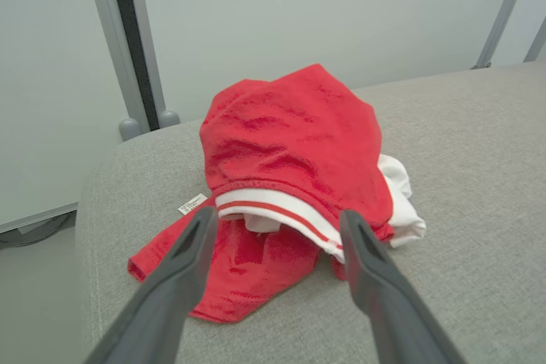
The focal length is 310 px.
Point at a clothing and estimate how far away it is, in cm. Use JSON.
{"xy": [295, 163], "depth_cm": 18.0}
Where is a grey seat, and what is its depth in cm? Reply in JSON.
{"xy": [540, 146], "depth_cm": 34.0}
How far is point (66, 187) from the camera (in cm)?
63.5
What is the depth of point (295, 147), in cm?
18.1
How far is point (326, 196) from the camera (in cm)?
17.2
